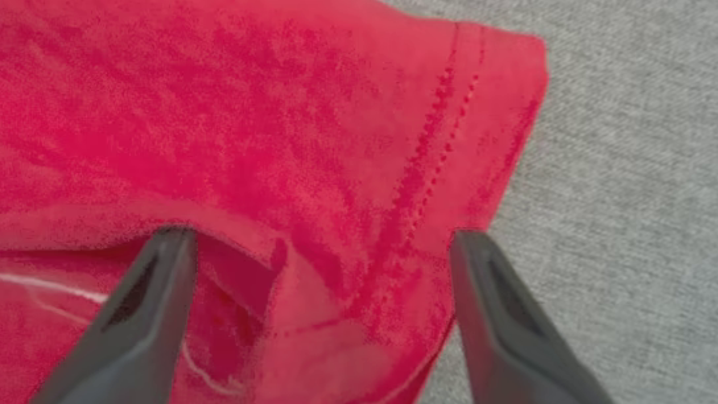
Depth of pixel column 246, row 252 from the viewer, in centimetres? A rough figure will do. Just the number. 12
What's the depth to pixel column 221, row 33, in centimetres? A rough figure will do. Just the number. 12
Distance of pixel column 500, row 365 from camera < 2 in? No
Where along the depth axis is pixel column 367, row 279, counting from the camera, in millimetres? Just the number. 127
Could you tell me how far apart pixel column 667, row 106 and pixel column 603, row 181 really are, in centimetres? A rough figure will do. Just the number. 2
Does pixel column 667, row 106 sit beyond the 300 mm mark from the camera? No
